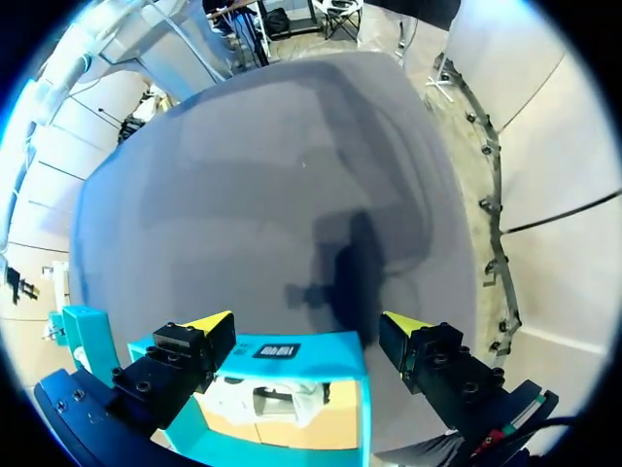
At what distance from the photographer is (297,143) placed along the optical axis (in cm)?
35.9

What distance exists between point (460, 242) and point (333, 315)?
25.3 cm

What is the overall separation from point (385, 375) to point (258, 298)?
0.258 metres

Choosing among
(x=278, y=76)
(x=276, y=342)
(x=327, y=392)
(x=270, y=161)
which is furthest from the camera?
(x=278, y=76)

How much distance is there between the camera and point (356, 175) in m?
0.334

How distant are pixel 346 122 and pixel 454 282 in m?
0.356

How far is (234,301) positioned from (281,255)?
0.391 ft

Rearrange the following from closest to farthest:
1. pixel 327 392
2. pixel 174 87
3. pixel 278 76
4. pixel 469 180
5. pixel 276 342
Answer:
1. pixel 327 392
2. pixel 276 342
3. pixel 278 76
4. pixel 174 87
5. pixel 469 180

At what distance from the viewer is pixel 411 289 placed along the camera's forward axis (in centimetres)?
29.4

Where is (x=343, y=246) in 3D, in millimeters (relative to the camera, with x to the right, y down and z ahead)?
(54, 14, 321)

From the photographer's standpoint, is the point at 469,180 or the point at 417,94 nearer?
the point at 417,94

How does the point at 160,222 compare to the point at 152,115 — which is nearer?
the point at 160,222

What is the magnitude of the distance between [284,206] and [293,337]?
21.5 centimetres

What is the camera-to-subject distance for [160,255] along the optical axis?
37.6cm

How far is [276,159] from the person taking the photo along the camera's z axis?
36.0cm

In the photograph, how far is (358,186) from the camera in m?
0.330

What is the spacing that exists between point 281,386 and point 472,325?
341 mm

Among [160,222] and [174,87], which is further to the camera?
[174,87]

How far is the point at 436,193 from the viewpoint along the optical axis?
1.012 feet

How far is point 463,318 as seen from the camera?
0.883 feet

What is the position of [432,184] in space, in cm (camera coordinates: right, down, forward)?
(22.1, -9.6, 31.2)

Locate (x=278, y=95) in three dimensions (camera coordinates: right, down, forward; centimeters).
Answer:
(-7.0, -32.5, 38.6)

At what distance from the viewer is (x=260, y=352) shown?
239mm
